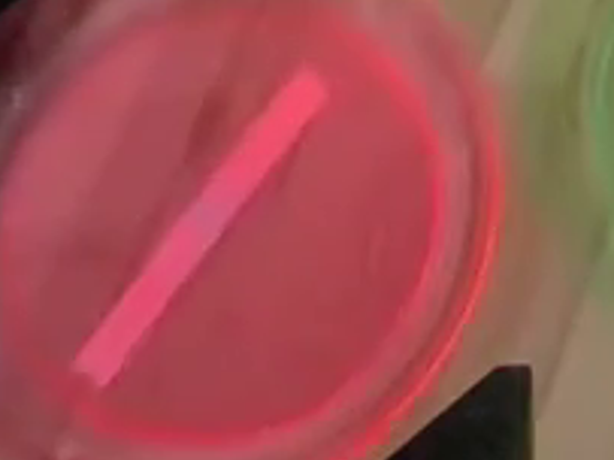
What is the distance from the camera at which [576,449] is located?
22.4cm

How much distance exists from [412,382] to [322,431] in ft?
0.082

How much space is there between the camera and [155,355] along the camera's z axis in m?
0.266

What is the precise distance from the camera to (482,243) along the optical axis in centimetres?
24.6

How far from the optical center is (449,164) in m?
0.255

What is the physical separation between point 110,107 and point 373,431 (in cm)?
11.8

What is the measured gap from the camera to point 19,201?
0.958 feet

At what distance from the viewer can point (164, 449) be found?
25.8 cm

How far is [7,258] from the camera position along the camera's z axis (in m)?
0.288

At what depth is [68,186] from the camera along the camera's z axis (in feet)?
0.947

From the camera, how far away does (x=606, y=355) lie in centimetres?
22.8

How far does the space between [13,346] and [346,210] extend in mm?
93

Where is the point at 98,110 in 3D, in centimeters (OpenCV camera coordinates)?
(-5.4, -3.3, 29.3)

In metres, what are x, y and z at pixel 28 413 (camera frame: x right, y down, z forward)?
(-0.067, 0.046, 0.272)

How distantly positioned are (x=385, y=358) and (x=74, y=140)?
10.8 centimetres

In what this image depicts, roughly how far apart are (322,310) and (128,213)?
0.200 feet

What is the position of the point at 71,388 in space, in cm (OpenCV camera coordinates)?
(-5.7, 4.0, 27.0)
